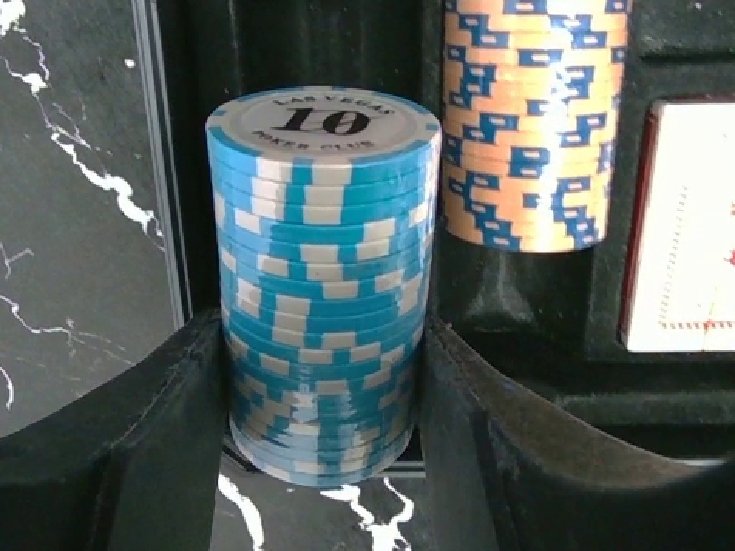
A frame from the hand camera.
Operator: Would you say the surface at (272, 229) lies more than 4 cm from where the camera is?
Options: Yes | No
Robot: Yes
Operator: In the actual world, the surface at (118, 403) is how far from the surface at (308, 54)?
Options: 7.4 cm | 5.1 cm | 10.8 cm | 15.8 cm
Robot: 10.8 cm
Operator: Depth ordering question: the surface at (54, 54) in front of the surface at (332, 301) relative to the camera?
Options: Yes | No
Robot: No
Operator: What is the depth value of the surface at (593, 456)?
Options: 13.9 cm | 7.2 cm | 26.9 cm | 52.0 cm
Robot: 7.2 cm
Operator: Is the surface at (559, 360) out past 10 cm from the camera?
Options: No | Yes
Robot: Yes
